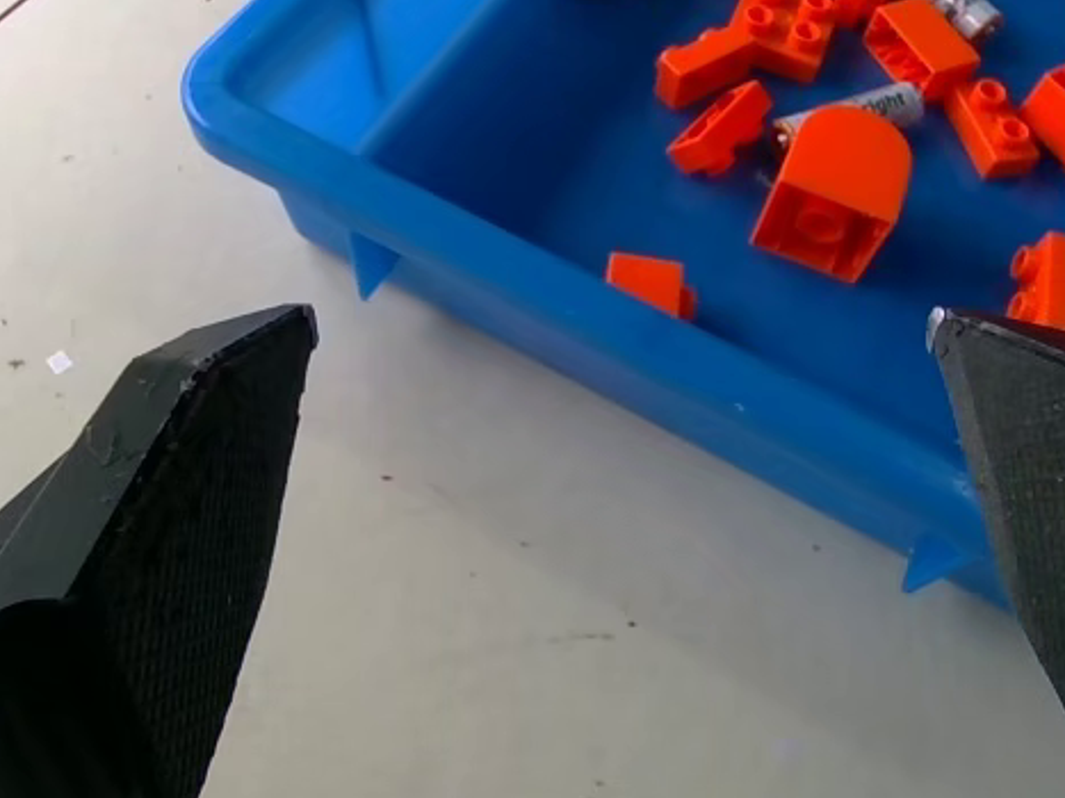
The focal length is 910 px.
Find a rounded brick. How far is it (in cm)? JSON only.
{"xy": [847, 115], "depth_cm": 22.8}
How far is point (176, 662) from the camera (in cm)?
6.7
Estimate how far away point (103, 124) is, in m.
0.25
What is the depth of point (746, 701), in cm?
18.8
